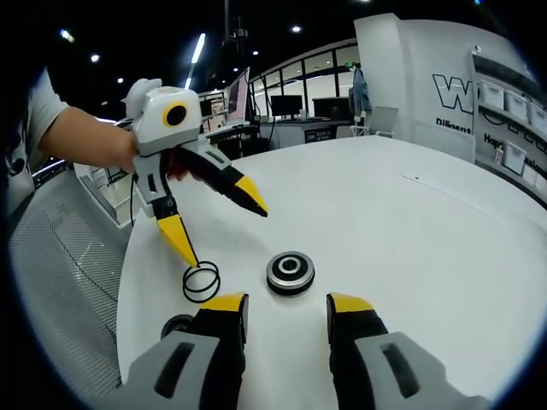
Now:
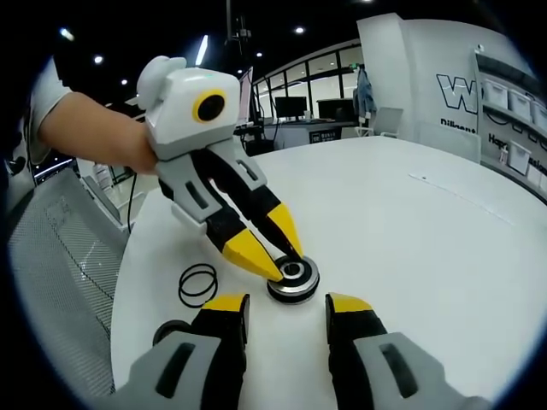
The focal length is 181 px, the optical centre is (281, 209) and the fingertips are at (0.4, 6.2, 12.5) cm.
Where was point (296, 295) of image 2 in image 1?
[293, 289]
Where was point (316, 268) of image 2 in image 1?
[312, 264]
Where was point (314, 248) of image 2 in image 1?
[309, 244]
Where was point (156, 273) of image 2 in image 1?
[160, 271]
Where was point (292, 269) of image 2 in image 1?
[290, 264]
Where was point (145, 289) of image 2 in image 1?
[150, 287]
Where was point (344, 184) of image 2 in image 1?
[337, 184]
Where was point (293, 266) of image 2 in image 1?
[290, 261]
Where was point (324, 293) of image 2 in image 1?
[323, 291]
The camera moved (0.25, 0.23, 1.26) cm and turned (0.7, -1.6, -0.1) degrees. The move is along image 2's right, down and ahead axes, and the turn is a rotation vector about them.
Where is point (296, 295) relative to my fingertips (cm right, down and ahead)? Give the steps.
In image 1: (293, 289)
Lens distortion: small
Corrected for the turn = (293, 289) rotated by (-0.7, 1.6, 0.1) degrees = (298, 292)
Shift in y = 292 − 295 = -3 px, too small to triangulate
Depth by eye ≈ 12.3 cm
Right of the camera ≈ 1.1 cm
Down from the camera ≈ 6.4 cm
From the fingertips = (right, down, depth) − fingertips = (1.1, 6.4, 12.3) − (0.4, 6.2, 12.5) = (0.7, 0.2, -0.2) cm
Between the fingers? yes
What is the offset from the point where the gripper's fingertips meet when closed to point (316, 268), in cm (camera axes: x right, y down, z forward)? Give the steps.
In image 1: (312, 264)
Lens distortion: small
Corrected for the turn = (312, 264) rotated by (-0.7, 1.6, 0.1) degrees = (317, 267)
Shift in x = 317 − 316 = 1 px, too small to triangulate
Depth by eye ≈ 13.6 cm
Right of the camera ≈ 2.8 cm
Down from the camera ≈ 4.7 cm
From the fingertips = (right, down, depth) − fingertips = (2.8, 4.7, 13.6) − (0.4, 6.2, 12.5) = (2.4, -1.5, 1.1) cm
Between the fingers? maybe
